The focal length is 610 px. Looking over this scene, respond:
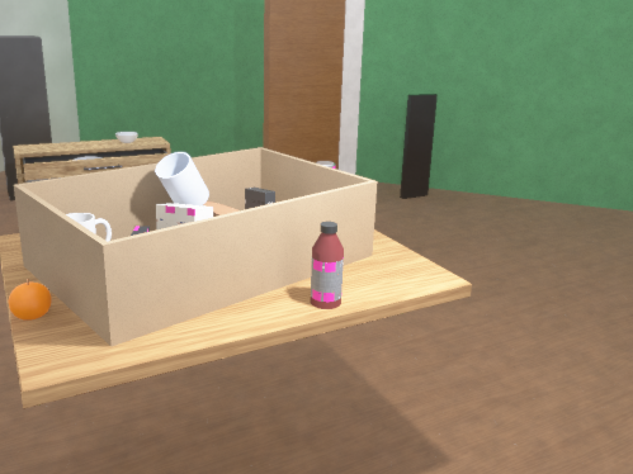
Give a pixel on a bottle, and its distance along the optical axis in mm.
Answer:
[326,269], 1073 mm

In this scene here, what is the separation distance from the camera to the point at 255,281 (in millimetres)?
1129

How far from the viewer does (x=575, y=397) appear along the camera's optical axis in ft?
6.343

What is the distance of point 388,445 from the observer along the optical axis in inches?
66.77

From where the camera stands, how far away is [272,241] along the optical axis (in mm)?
1128

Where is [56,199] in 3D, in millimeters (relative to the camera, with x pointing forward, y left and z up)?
(1227, 524, 76)

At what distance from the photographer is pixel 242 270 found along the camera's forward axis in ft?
3.610

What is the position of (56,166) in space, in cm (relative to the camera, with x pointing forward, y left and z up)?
(266.2, 114.0, 31.0)

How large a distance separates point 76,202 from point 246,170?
432mm

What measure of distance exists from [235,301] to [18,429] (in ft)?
3.258

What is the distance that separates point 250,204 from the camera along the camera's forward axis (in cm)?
141.9

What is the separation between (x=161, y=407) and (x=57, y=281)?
838 millimetres

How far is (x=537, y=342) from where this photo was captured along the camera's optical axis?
224.0 centimetres

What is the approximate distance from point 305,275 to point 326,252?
164 millimetres

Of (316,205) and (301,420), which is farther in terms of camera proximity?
(301,420)

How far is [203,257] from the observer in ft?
3.387

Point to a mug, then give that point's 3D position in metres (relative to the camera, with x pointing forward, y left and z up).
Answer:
(184,183), at (1.270, 0.276, 0.113)

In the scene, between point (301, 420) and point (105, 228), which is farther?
point (301, 420)

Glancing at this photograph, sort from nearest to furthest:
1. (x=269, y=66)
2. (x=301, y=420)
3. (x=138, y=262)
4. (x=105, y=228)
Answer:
(x=138, y=262) → (x=105, y=228) → (x=301, y=420) → (x=269, y=66)
